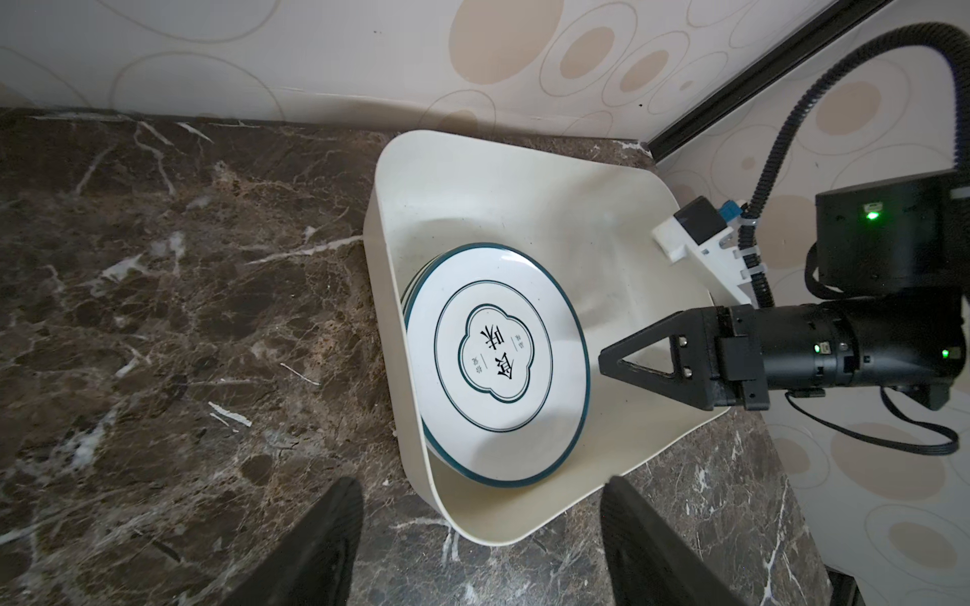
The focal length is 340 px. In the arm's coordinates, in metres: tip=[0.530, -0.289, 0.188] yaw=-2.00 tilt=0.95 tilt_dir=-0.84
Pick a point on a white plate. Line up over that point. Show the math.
White plate: pixel (500, 358)
Going straight down, the gripper lands at: (354, 469)
Offset right in the picture ~ 0.102 m
Offset up in the picture ~ 0.077 m
Picture right, in the arm's axes = (cos(yaw), sin(yaw)) = (cos(-2.00), sin(-2.00)) = (-0.416, -0.909)
Picture up, in the arm's axes = (-sin(yaw), cos(yaw)) = (0.909, -0.416)
Move = offset right * picture right + offset up * picture up = 0.102 * (-0.416, -0.909) + 0.077 * (0.909, -0.416) = (0.028, -0.125) m
Goal = tip + move = (0.530, -0.289) + (0.028, -0.125) = (0.558, -0.414) m
Distance to move = sqrt(0.028**2 + (-0.125)**2) = 0.128 m
Already lined up (within 0.02 m)? 0.128 >= 0.02, so no
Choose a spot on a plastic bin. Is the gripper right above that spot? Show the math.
Plastic bin: pixel (459, 190)
Going straight down, the gripper lands at: (354, 469)
Offset right in the picture ~ 0.059 m
Offset up in the picture ~ 0.215 m
Picture right, in the arm's axes = (cos(yaw), sin(yaw)) = (cos(-2.00), sin(-2.00)) = (-0.416, -0.909)
Picture up, in the arm's axes = (-sin(yaw), cos(yaw)) = (0.909, -0.416)
Move = offset right * picture right + offset up * picture up = 0.059 * (-0.416, -0.909) + 0.215 * (0.909, -0.416) = (0.171, -0.143) m
Goal = tip + move = (0.530, -0.289) + (0.171, -0.143) = (0.701, -0.432) m
Distance to move = sqrt(0.171**2 + (-0.143)**2) = 0.223 m
Lined up (within 0.02 m)? 0.223 >= 0.02, so no
